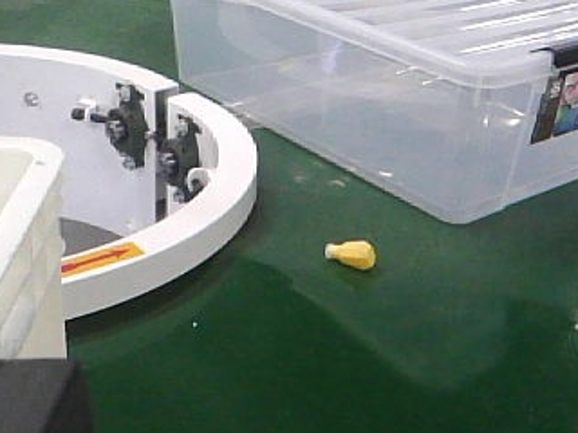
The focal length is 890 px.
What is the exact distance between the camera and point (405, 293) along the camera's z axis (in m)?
0.750

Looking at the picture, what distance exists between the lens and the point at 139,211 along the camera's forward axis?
1176 mm

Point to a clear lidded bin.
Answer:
(409, 67)

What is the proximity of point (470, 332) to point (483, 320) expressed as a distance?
0.86 inches

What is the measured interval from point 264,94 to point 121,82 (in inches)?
7.33

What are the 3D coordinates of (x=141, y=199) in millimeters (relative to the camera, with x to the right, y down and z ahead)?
(-189, -23, 1163)

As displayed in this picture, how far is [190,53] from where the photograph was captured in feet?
3.921

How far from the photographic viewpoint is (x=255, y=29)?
1.048 meters

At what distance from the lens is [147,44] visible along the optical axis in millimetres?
1375

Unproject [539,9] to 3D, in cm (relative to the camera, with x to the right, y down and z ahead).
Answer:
(28.4, -23.6, 100.3)

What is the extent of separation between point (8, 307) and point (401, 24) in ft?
2.107

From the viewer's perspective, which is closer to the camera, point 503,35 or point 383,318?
point 383,318

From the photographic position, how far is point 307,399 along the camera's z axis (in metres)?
0.625

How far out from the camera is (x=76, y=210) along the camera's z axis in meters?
1.238

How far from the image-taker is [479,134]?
825 millimetres

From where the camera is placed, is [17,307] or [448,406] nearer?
[17,307]

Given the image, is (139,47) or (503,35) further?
(139,47)

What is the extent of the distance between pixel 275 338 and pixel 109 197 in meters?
0.569
